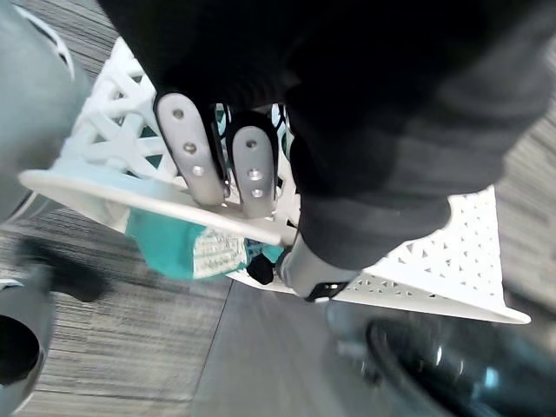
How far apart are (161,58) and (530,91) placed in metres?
0.07

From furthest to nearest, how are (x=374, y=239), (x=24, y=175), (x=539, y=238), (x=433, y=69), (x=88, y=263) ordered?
(x=539, y=238) → (x=88, y=263) → (x=24, y=175) → (x=374, y=239) → (x=433, y=69)

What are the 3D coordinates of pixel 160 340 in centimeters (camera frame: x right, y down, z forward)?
(-31.9, 30.1, 70.2)

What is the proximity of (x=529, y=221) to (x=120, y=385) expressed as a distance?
4.457 feet

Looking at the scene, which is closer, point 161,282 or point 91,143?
point 91,143

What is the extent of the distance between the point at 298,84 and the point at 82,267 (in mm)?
692

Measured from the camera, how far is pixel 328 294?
0.11 m

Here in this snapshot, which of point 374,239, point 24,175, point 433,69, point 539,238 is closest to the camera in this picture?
point 433,69

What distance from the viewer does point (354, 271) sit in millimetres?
95

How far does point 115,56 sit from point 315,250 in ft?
0.56

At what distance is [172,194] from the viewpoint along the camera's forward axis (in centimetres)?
13.4

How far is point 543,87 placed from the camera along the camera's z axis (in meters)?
0.04

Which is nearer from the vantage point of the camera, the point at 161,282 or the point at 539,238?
the point at 161,282

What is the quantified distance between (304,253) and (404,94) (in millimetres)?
62

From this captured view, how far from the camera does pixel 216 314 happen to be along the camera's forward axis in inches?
28.21

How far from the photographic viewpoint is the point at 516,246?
959 millimetres

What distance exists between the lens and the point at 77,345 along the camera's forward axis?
64.5 cm

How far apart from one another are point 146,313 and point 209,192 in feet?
2.20

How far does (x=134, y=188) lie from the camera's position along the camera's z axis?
129 millimetres

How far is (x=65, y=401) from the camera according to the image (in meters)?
0.69

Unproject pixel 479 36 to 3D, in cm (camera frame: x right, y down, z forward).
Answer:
(3.0, -2.8, 4.1)

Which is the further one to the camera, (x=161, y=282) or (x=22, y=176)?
(x=161, y=282)

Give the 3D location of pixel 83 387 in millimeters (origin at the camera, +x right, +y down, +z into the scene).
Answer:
(-508, 413, 688)
